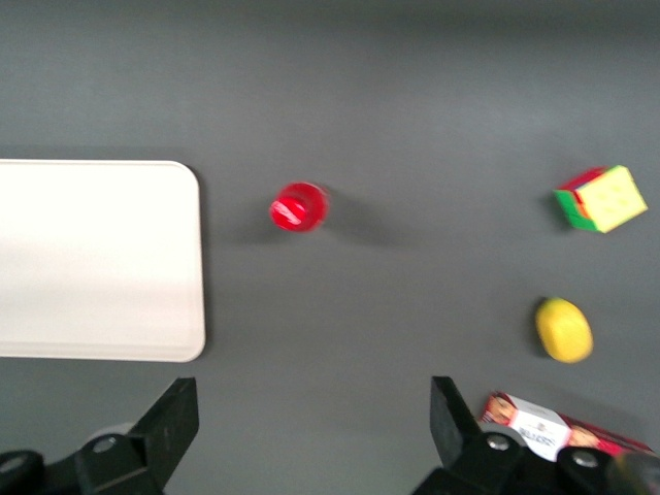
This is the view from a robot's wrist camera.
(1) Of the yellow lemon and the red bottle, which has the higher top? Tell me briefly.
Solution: It's the red bottle.
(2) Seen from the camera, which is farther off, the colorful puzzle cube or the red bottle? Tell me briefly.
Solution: Looks like the colorful puzzle cube.
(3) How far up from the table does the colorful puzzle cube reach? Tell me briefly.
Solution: I'd say 57 mm.
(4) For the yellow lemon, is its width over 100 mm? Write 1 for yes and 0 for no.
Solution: 0
